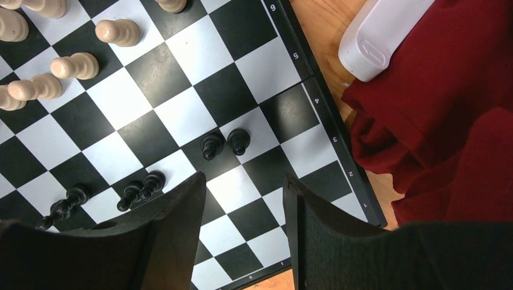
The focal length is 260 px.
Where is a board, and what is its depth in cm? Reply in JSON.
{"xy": [218, 74], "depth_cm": 16.8}
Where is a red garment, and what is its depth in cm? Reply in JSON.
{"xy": [444, 83], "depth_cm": 13.8}
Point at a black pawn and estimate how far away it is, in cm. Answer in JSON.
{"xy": [239, 139], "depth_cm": 17.5}
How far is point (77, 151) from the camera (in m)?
0.185
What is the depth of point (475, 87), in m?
0.138
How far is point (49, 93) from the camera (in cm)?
16.1
